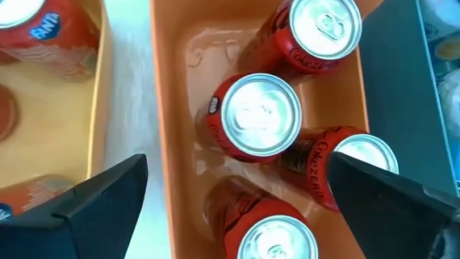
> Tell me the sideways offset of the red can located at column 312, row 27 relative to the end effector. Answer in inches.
right: 2.2 inches
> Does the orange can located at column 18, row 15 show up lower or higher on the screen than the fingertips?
higher
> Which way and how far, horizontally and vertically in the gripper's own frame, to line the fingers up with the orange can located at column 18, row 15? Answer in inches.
left: 4.8 inches, then up: 2.4 inches
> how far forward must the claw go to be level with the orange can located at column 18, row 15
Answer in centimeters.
6.4 centimeters
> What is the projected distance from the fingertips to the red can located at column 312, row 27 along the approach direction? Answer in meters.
0.094 meters
